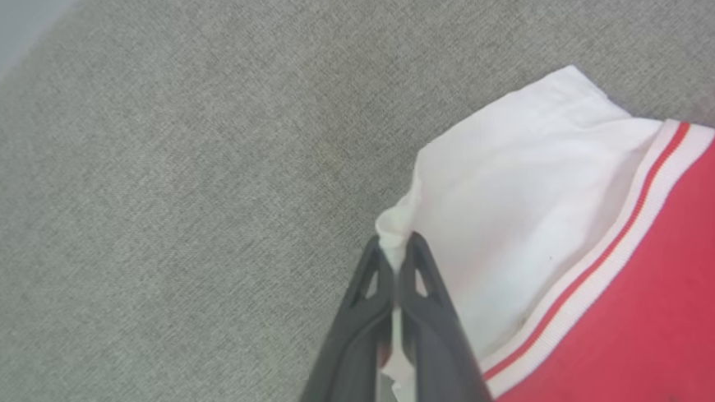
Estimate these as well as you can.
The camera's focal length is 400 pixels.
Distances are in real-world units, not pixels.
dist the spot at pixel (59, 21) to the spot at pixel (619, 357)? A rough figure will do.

30 cm

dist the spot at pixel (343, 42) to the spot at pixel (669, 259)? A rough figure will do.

17 cm

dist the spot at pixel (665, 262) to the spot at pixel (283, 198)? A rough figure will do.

16 cm

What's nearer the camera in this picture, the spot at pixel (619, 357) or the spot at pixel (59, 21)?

the spot at pixel (619, 357)

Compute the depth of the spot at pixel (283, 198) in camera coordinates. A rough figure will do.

18 cm

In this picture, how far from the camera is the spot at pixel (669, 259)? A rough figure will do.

15 cm

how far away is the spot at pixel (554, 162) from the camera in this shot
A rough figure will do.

16 cm

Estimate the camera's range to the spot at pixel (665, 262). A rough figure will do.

15 cm

